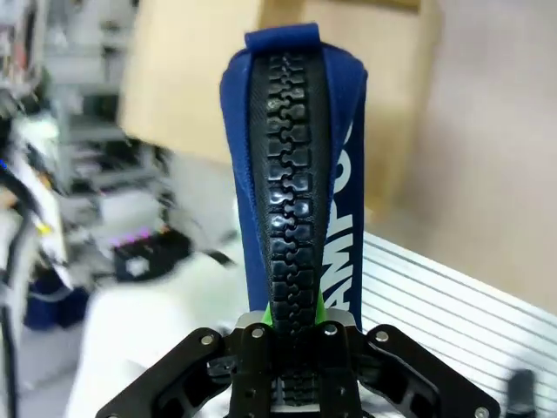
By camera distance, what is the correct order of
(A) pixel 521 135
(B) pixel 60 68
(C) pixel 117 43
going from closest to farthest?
(A) pixel 521 135 → (B) pixel 60 68 → (C) pixel 117 43

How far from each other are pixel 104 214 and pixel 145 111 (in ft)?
5.806

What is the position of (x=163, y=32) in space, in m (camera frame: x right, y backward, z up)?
(-0.158, -0.365, 0.250)

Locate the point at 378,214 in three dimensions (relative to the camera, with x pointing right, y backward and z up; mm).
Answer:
(124, -383, 1)

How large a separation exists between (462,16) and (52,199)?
81.27 inches

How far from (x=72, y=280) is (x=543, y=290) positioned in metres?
2.326

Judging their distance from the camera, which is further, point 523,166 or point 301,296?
point 523,166

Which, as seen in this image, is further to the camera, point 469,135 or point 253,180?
point 469,135

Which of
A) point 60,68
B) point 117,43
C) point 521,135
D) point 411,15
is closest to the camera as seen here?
point 521,135

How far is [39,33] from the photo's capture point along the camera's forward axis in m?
1.109

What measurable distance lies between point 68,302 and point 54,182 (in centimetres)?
102.2

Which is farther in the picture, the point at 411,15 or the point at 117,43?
the point at 117,43

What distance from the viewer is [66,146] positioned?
150.1 cm

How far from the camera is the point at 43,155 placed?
1.496 metres

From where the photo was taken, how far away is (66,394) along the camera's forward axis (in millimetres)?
2122

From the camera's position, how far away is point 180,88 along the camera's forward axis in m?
0.379

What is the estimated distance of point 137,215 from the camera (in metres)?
2.056

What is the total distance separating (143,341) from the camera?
348 mm

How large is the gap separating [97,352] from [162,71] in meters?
0.392

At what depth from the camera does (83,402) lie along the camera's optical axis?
1.032ft

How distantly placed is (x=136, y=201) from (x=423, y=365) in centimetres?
217.5

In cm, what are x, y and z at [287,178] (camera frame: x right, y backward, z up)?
(0.3, -9.5, 1.1)

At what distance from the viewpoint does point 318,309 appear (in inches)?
4.34
